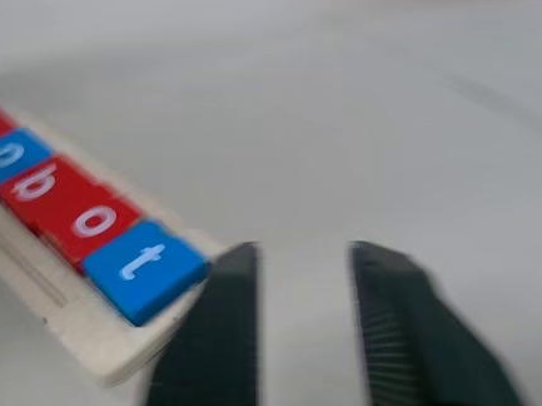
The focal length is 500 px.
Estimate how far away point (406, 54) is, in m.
0.265
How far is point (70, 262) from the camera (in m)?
0.169
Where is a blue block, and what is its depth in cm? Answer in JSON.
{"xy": [147, 267], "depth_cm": 16.2}
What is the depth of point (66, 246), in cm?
17.1
